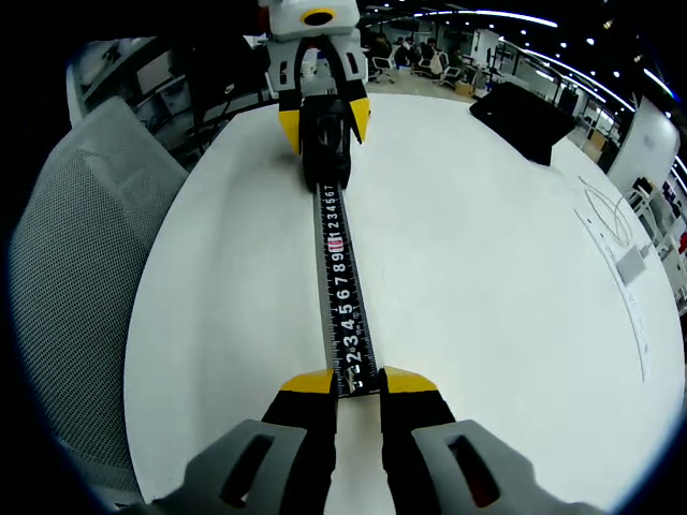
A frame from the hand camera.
Would you say the case at (324, 141) lies more than 10 centimeters from where the camera is?
yes
Need depth of the surface at (394, 163) from the camera. In centimeters, please. A rough figure will do. Leave out the unit.
25
Is the surface at (442, 391) less than 8 centimeters from the camera?
no
What's the depth to the surface at (447, 124) (centimeters)? A rough figure will do. Leave out the unit.
34
